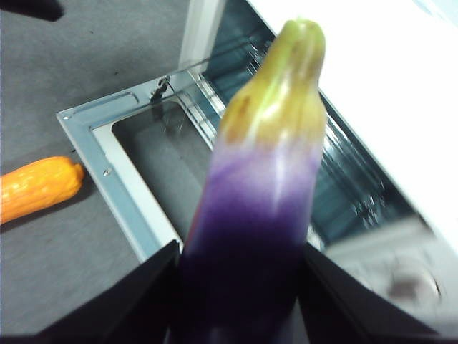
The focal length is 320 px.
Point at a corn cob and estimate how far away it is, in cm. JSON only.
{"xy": [39, 188], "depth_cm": 31.5}
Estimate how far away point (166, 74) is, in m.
0.45
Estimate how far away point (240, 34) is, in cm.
38.3
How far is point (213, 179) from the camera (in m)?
0.10
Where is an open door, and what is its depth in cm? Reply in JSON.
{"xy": [137, 180], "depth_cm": 37.6}
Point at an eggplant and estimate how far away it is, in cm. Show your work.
Location: (265, 180)
Endpoints: (207, 175), (313, 194)
Size in the image = sqrt((313 - 207)**2 + (194 - 175)**2) = 108 px
Real size ~ 3.3 cm
Depth = focal length * real size / size in the image = 320 * 3.3 / 108 = 9.8 cm
